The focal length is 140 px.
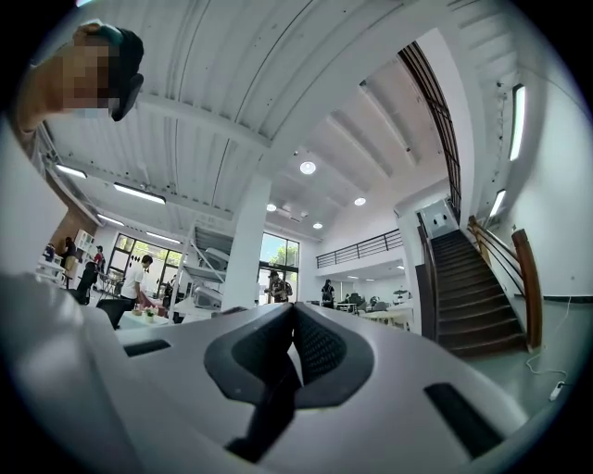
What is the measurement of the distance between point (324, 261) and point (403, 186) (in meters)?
5.65

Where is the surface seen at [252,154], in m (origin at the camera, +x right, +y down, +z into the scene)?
(-0.577, -1.081, 1.669)

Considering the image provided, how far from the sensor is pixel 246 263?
4.095 feet

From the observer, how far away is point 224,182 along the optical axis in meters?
2.13

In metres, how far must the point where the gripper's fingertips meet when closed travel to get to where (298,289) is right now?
7.58

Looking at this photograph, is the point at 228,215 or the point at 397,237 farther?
the point at 397,237

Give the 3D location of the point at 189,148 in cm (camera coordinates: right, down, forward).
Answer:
(-146.5, -119.7, 147.1)

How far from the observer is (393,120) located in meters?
3.52

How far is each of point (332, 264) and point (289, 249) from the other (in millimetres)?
2567

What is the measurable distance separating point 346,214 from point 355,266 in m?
3.00

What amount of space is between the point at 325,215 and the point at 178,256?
7.98 metres

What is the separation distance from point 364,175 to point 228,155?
20.747ft

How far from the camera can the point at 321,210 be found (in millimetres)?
7997

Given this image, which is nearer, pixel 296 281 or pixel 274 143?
pixel 274 143

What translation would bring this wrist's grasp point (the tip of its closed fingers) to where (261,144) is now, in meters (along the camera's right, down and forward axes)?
(-0.374, -1.065, 1.279)

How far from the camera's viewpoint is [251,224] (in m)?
1.41

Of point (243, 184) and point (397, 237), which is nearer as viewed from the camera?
point (243, 184)

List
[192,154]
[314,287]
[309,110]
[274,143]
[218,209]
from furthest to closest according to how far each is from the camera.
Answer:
[314,287]
[218,209]
[192,154]
[274,143]
[309,110]

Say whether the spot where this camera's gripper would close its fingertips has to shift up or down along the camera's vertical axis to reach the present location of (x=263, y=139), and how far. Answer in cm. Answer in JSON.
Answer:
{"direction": "up", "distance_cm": 116.8}

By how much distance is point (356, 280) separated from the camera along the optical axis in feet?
24.57

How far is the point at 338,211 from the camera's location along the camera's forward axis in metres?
8.29

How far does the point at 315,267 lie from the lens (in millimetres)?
7988

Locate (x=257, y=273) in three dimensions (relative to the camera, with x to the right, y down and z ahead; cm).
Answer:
(-36.1, 35.7, 125.6)

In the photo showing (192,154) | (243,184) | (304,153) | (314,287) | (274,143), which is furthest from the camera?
(314,287)

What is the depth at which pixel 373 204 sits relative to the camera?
6563 mm

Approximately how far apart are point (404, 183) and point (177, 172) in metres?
7.95

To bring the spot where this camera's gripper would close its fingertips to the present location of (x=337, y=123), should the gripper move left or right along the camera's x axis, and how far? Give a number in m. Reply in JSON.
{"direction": "right", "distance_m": 1.434}
